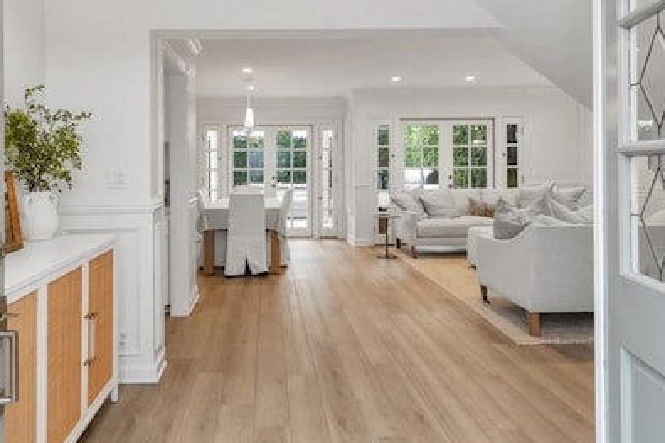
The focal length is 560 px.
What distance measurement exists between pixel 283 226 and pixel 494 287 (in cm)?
267

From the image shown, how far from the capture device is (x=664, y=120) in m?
1.22

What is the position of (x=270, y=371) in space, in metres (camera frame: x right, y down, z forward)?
(-0.37, 0.86, 3.32)

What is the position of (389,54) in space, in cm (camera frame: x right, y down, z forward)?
(61, -182, 600)

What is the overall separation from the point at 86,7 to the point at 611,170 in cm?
280

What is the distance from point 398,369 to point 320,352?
0.53 meters

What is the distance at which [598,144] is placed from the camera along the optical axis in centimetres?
143

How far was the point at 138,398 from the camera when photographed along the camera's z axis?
290cm

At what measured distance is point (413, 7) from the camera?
3.08 metres

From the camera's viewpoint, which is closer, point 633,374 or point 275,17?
point 633,374

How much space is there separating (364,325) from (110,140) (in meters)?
2.30

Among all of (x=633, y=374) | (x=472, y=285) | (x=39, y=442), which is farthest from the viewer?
(x=472, y=285)

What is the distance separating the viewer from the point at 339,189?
31.2ft

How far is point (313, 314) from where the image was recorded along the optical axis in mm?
4628

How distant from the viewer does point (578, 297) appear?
13.3 ft

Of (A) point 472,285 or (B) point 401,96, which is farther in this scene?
(B) point 401,96

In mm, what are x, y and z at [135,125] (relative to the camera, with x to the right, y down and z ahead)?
(-1110, -540, 3038)

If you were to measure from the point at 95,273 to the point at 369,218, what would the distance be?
21.5 ft

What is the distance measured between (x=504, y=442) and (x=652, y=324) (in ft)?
4.98

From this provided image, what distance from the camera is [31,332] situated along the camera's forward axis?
1.76 metres

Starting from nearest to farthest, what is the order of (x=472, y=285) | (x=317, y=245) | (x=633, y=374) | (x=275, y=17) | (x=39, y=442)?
1. (x=633, y=374)
2. (x=39, y=442)
3. (x=275, y=17)
4. (x=472, y=285)
5. (x=317, y=245)

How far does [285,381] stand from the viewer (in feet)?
10.4
